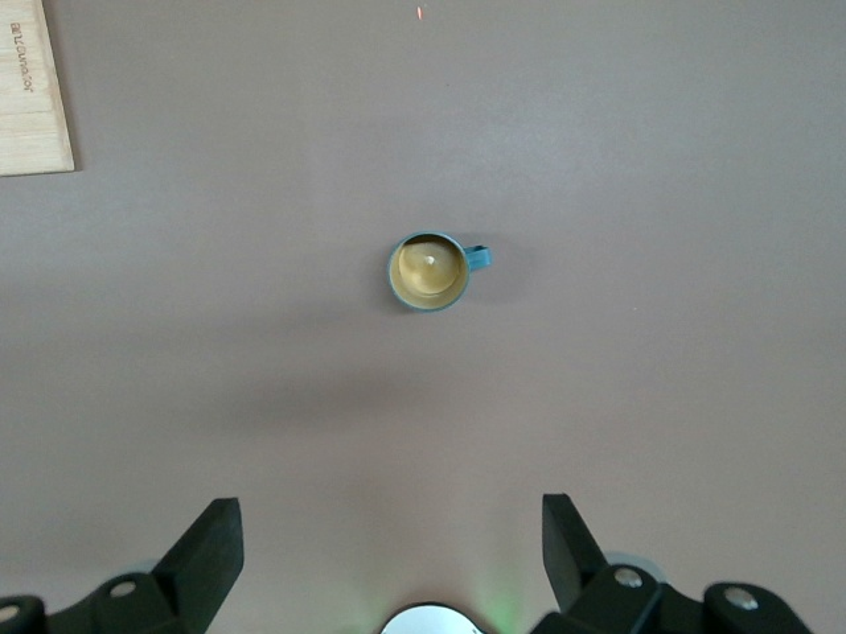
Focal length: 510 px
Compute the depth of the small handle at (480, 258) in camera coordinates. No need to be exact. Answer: 57 cm
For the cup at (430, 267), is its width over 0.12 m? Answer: no
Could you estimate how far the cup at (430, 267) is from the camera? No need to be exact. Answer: 59 cm
